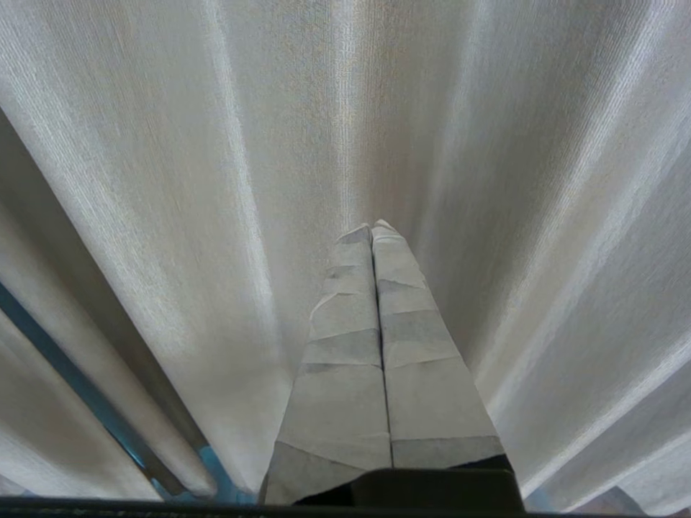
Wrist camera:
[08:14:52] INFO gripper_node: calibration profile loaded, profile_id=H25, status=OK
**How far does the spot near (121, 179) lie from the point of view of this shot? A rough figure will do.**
50 centimetres

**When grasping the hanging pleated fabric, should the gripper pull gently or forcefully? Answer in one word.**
Gently

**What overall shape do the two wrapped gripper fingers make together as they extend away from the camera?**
A tapering wedge

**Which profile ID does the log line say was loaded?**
The log line says profile H25 was loaded.

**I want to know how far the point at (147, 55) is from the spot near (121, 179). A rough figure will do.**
15 centimetres

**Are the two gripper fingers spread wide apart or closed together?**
The two gripper fingers are closed together.

